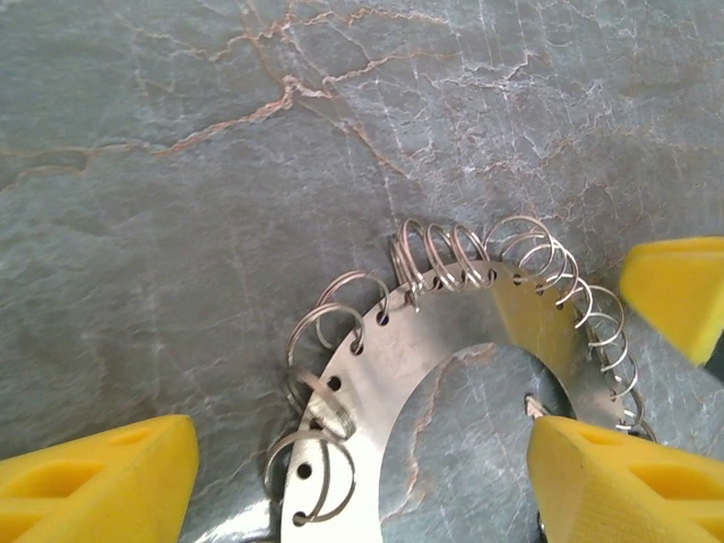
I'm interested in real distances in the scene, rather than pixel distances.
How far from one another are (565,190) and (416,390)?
0.349 feet

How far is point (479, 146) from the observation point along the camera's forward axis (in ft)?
0.515

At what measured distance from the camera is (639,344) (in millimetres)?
203

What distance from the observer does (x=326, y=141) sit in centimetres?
12.6

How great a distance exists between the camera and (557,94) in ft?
0.599

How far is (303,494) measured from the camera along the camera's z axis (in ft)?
0.368

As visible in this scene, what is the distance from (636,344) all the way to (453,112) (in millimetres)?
139

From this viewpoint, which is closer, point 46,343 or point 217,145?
point 46,343

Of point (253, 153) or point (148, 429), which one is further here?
point (253, 153)

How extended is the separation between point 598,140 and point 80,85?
19.6 centimetres

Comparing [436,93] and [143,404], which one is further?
[436,93]

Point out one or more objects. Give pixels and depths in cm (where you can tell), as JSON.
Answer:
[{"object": "grey veined stone table", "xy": [171, 170], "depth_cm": 10.4}, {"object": "flat grey metal keyring", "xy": [447, 322]}]

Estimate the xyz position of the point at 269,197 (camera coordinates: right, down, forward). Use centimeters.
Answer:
(-2.3, -2.0, 11.6)

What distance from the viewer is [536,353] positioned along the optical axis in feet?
0.533

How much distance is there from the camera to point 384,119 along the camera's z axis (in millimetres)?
136

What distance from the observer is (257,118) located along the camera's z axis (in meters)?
0.116

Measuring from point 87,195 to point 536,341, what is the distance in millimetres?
147

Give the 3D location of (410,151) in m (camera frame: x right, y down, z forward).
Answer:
(0.017, -0.039, 0.141)
